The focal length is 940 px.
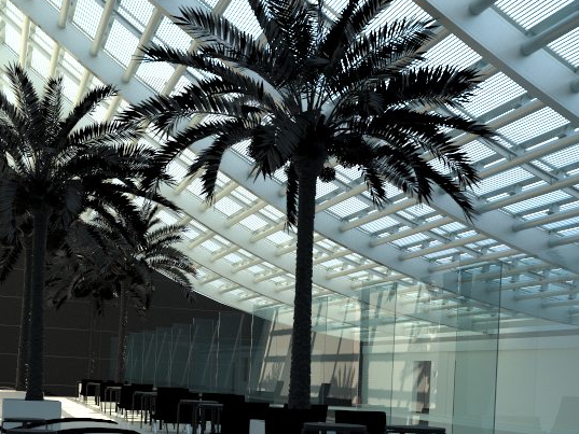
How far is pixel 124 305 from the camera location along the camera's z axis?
3106 cm

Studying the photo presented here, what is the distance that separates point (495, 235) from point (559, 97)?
6.64 m

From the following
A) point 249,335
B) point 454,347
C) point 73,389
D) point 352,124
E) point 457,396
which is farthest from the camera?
point 73,389

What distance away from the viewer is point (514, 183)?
1913 cm

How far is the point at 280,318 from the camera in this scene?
18.1 metres

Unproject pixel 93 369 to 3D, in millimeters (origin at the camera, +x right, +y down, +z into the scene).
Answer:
(-8052, 6258, 38549)

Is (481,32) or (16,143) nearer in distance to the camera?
(481,32)

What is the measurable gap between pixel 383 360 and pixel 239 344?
28.0 ft

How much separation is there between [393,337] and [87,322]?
102 ft

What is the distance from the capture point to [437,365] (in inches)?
451

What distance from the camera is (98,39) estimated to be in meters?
23.4

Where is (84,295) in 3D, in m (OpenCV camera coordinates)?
(-8.25, 3.21, 38.46)

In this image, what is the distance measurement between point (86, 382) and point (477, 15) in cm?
2454

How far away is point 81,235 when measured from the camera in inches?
865

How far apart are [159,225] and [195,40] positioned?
18.2 m

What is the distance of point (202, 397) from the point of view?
19414mm

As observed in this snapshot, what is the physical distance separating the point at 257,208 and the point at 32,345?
11191mm

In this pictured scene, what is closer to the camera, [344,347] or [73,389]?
[344,347]

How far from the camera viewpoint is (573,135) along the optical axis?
1556 centimetres

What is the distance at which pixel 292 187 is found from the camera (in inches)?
592

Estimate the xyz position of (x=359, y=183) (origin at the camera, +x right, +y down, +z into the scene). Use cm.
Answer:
(169, -77, 2302)

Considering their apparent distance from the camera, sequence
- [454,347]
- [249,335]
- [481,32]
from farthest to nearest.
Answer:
[249,335] > [481,32] > [454,347]

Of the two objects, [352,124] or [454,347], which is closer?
[454,347]
